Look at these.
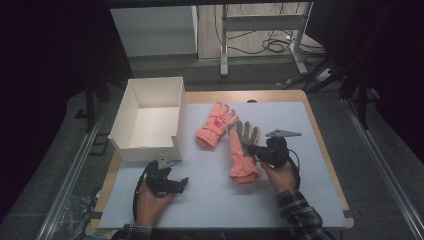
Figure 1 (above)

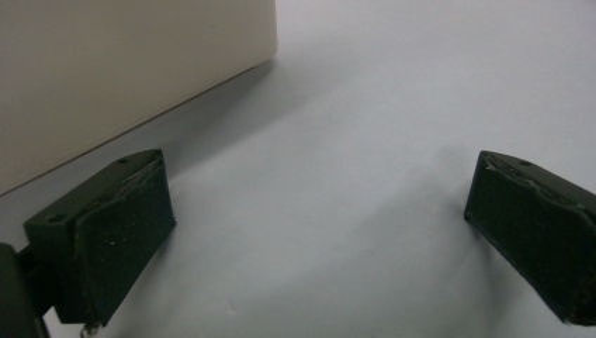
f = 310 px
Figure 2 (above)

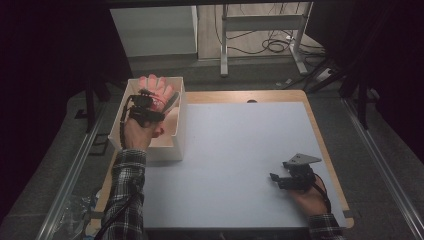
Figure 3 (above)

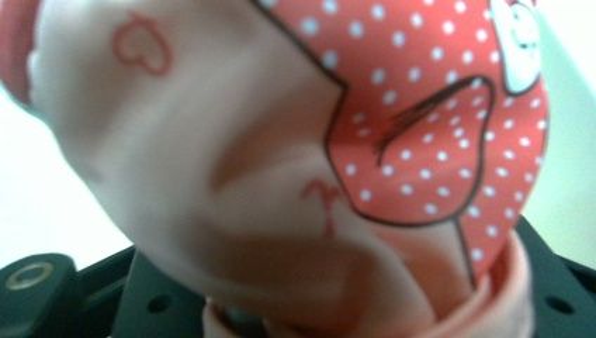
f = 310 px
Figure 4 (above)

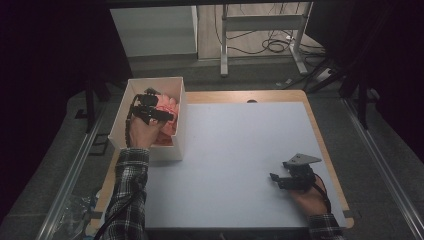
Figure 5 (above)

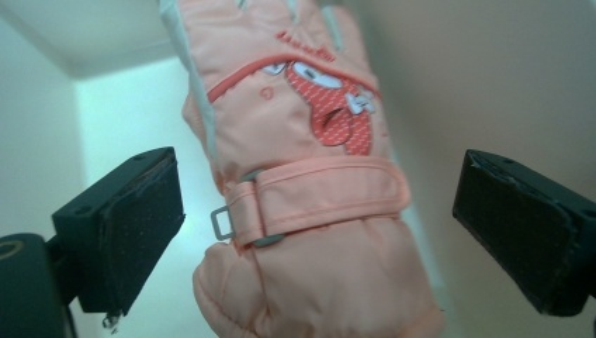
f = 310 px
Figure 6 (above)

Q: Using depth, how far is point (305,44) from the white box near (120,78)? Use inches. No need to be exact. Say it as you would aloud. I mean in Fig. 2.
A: three inches
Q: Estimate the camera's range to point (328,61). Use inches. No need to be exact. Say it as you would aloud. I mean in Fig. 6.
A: five inches
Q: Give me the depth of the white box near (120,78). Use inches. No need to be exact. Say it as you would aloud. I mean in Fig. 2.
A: three inches
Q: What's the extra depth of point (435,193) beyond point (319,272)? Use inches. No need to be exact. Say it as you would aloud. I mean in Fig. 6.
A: four inches
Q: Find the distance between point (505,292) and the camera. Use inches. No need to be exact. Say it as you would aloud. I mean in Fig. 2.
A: three inches
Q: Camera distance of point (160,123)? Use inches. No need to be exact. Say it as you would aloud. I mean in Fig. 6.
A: eight inches
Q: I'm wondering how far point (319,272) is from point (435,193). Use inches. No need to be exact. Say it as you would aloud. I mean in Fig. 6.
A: five inches
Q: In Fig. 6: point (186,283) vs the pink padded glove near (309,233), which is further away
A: point (186,283)
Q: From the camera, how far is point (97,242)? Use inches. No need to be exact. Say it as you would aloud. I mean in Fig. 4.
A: eight inches
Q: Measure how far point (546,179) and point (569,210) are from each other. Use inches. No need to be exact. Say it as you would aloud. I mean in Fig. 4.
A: one inch
